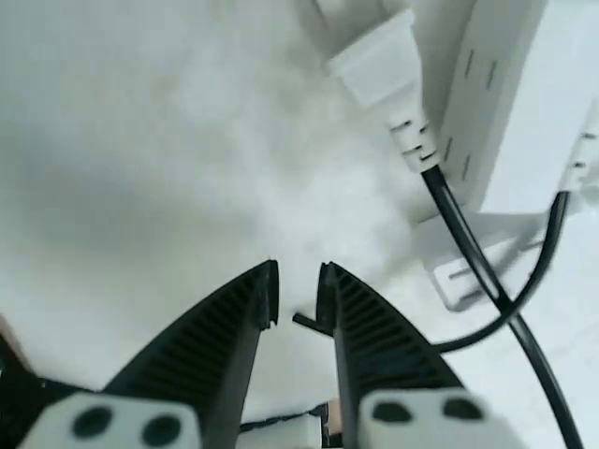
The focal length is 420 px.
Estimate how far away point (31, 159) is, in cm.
13.2
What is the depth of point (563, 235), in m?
0.151
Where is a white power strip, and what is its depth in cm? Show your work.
Pixel: (525, 88)
Opposite edges: (452, 86), (587, 117)
Size in the image = √((587 − 452)² + (117 − 86)²) = 139 px
Actual size ≈ 3.2 cm
Distance = focal length × actual size ÷ size in the image = 420 × 3.2 ÷ 139 = 9.7 cm
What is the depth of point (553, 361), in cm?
19.9
